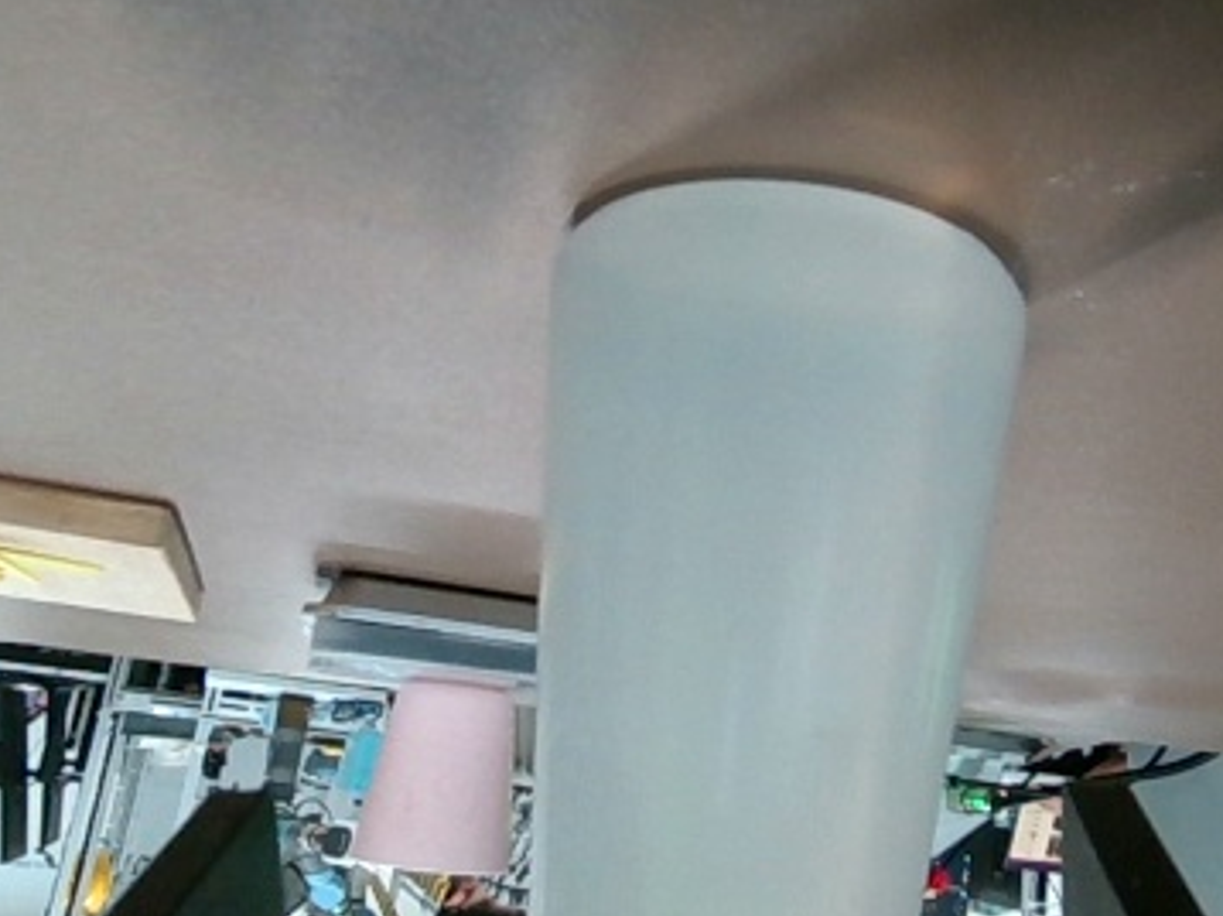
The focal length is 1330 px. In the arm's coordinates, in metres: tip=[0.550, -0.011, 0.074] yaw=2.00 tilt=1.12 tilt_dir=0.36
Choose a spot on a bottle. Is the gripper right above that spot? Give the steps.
Bottle: pixel (756, 661)
Spot straight below the gripper: (676, 801)
Offset right in the image: about 0.008 m
Offset up in the image: about 0.006 m
Image right, in the arm's axes = (cos(yaw), sin(yaw)) = (cos(2.00), sin(2.00)) = (-0.416, 0.909)
Image up, in the arm's axes = (-sin(yaw), cos(yaw)) = (-0.909, -0.416)
Move = offset right * image right + offset up * image up = 0.008 * (-0.416, 0.909) + 0.006 * (-0.909, -0.416) = (-0.009, 0.005) m
New position = tip + move = (0.550, -0.011) + (-0.009, 0.005) = (0.541, -0.006) m
Distance to move = sqrt((-0.009)^2 + 0.005^2) = 0.010 m
Lined up (within 0.02 m)? 0.010 < 0.02, so yes
